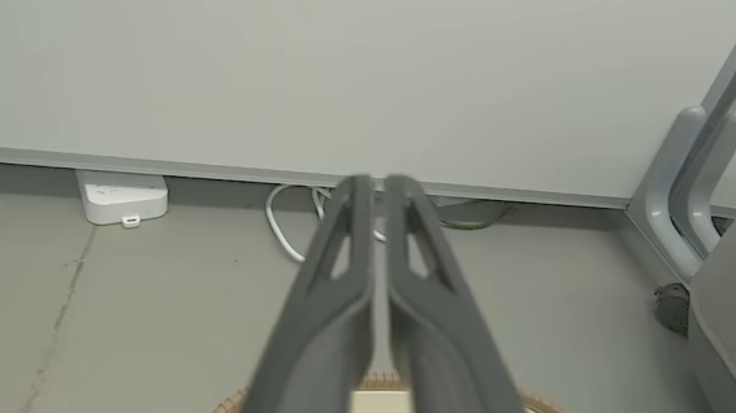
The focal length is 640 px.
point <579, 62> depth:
74.6 cm
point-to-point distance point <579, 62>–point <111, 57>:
52.9 cm
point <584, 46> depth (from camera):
73.2 cm
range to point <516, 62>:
73.4 cm
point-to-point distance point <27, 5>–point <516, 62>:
52.2 cm
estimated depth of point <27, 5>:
61.6 cm
